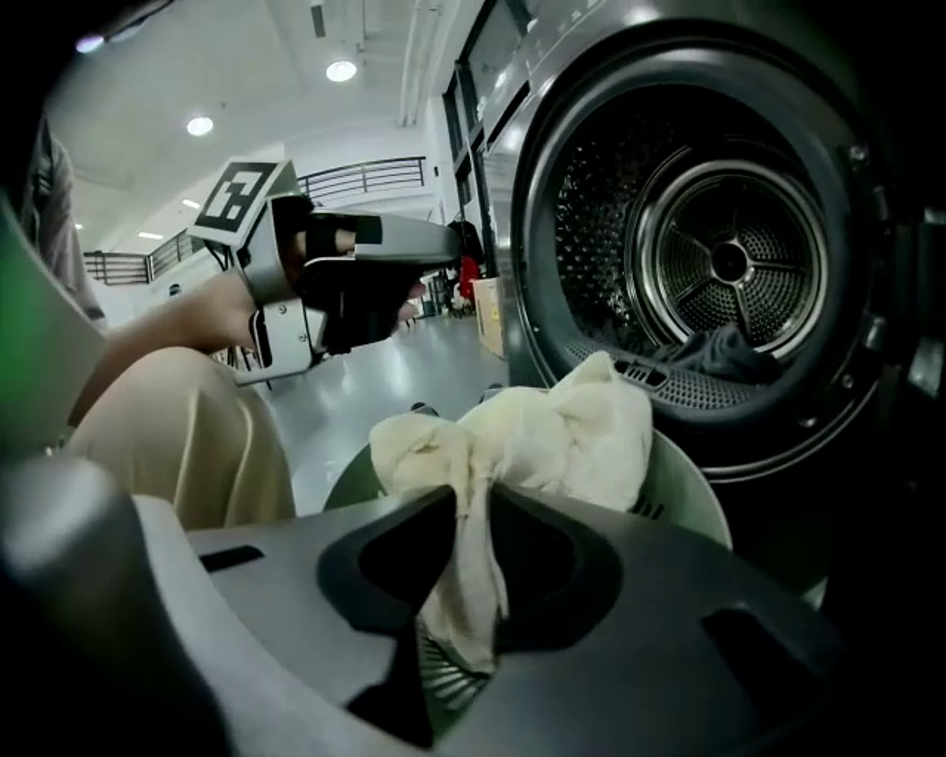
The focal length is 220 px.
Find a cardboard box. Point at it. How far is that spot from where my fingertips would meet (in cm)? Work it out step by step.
Where the fingertips would meet: at (456, 477), depth ≈ 10.7 cm
Cardboard box: at (488, 287), depth ≈ 127.6 cm
Ahead = object depth − fingertip depth = 127.6 − 10.7 = 116.9 cm
Right of the fingertips ≈ 11.8 cm
Down from the fingertips ≈ -56.9 cm
Distance = √(ahead² + right² + down²) = √(116.9² + 11.8² + (-56.9)²) = 130.5 cm
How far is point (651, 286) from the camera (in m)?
0.516
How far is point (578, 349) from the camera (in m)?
0.338
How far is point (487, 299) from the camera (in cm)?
135.5
